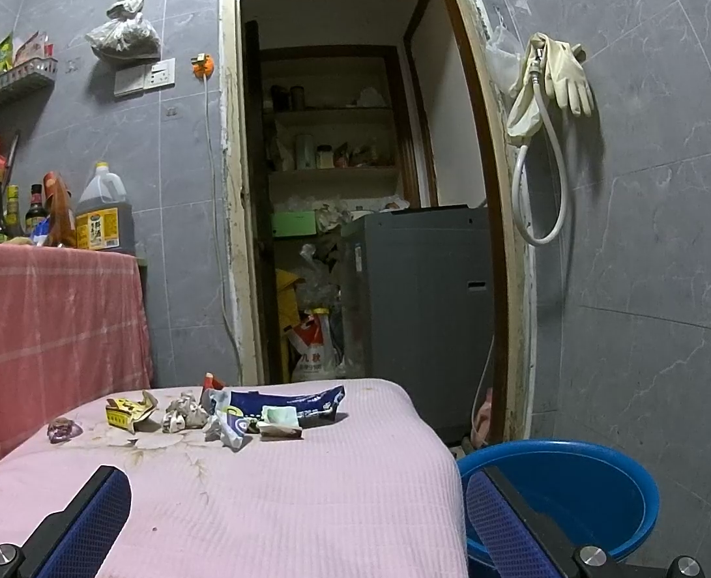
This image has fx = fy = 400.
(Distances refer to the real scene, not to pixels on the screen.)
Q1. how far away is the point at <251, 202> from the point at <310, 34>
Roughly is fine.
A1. 1691 millimeters

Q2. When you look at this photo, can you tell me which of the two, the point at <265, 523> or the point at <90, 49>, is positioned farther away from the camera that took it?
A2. the point at <90, 49>

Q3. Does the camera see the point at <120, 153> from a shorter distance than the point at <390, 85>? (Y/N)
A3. Y

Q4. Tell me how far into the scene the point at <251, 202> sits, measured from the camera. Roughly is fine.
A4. 968 millimeters

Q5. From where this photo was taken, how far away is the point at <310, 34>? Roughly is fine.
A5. 2032 millimeters

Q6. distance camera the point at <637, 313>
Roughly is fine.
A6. 708 millimeters

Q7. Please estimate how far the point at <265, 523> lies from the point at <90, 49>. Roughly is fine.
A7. 1274 millimeters

